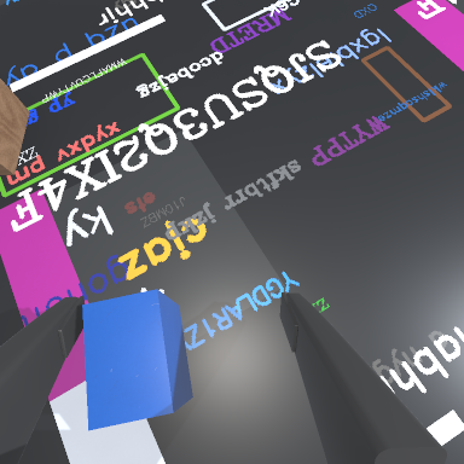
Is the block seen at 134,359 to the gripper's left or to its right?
left
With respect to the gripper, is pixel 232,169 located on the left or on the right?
right
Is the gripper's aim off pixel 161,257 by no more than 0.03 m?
yes
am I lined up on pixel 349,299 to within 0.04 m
no
